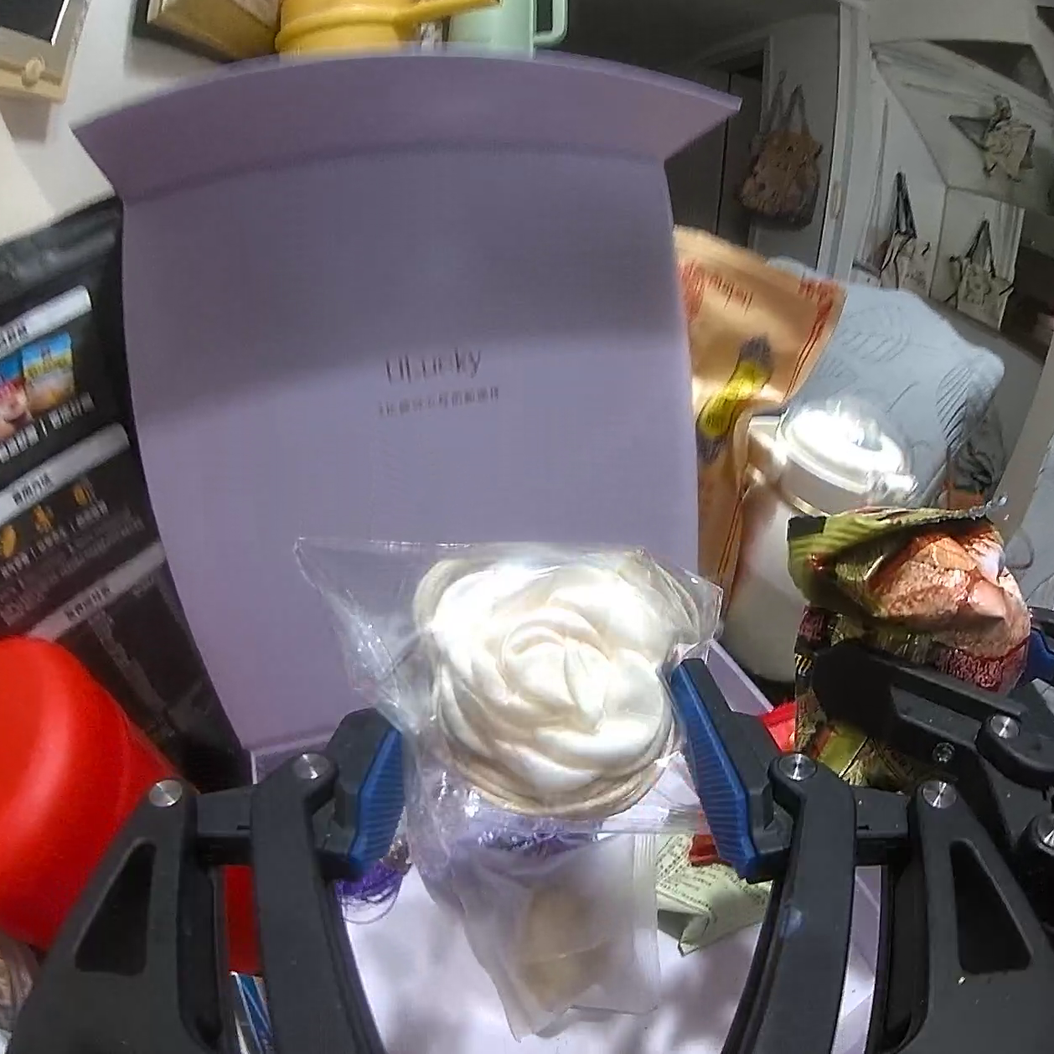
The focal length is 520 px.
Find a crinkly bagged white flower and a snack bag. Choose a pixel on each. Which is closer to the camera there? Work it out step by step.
Crinkly bagged white flower: at (552, 711), depth ≈ 9.6 cm
Snack bag: at (762, 322), depth ≈ 20.1 cm
Comparison: 9.6 < 20.1
Closer to the camera: crinkly bagged white flower
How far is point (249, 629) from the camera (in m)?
0.17
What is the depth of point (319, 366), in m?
0.15
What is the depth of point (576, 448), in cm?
19.9
